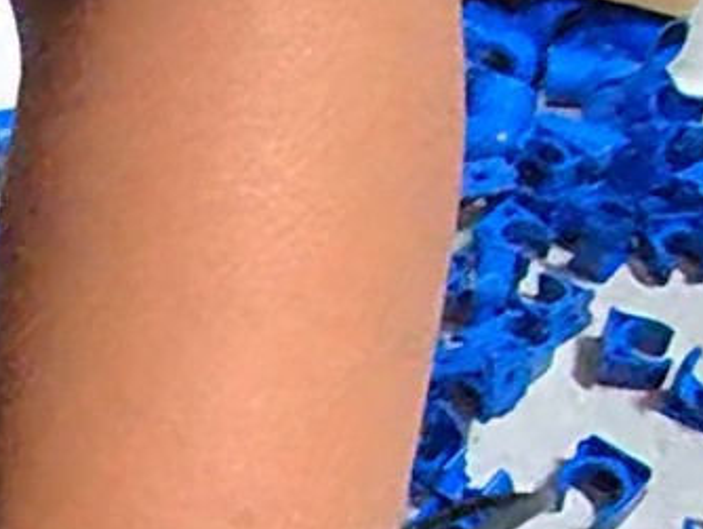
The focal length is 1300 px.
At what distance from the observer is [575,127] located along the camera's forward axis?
0.59 m

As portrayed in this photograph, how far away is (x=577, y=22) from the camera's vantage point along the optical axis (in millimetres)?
627

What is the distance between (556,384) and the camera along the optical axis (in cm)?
50.3

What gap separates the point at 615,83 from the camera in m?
0.59

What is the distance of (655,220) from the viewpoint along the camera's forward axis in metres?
0.54

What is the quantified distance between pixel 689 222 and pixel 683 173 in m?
0.02

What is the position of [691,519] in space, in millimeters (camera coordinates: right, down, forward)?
(115, 86, 438)

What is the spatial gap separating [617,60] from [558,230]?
93 mm

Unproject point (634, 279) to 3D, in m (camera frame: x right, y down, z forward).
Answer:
(0.116, 0.007, 0.537)

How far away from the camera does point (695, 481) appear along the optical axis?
45.4 centimetres

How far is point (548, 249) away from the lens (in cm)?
55.4

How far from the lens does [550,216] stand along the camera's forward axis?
1.843ft

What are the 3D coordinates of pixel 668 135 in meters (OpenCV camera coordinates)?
(0.134, -0.053, 0.560)

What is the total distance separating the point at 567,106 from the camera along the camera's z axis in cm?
60.7
